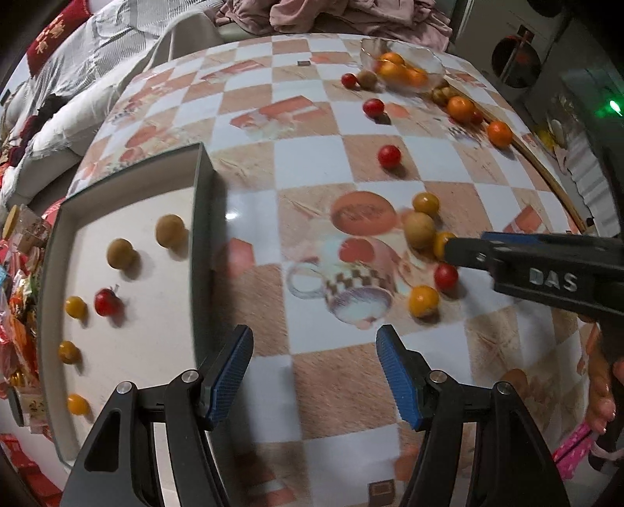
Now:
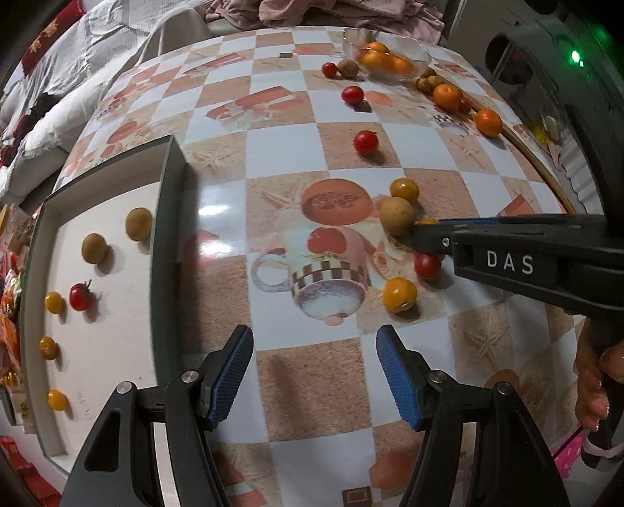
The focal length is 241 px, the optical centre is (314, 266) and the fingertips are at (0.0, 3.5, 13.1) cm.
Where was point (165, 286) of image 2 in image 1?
[202, 293]
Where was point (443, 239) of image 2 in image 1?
[477, 254]
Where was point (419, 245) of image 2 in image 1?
[450, 258]
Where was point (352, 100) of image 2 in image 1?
[373, 113]
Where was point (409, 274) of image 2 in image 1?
[431, 282]
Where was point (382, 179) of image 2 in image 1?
[405, 192]
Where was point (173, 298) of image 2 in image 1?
[208, 304]
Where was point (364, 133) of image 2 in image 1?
[388, 147]
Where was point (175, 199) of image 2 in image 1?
[205, 206]
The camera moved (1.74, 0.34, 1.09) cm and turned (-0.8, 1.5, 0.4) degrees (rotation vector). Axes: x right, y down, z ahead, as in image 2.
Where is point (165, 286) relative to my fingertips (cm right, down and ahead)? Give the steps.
Match in image 1: (202, 293)
Lens distortion: too large to triangulate
Estimated depth ≈ 12.8 cm
Right of the camera ≈ -9.2 cm
Down from the camera ≈ 1.2 cm
From the fingertips = (right, down, depth) - fingertips = (-9.2, 1.2, 12.8) - (0.0, 3.5, 13.1) = (-9.2, -2.3, -0.3) cm
Between the fingers? no
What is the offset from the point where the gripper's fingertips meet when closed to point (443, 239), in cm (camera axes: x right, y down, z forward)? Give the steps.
Match in image 1: (477, 254)
Lens distortion: too large to triangulate
Estimated depth ≈ 12.1 cm
Right of the camera ≈ 7.2 cm
Down from the camera ≈ -1.5 cm
From the fingertips = (right, down, depth) - fingertips = (7.2, -1.5, 12.1) - (0.0, 3.5, 13.1) = (7.2, -5.0, -1.0) cm
Between the fingers? no
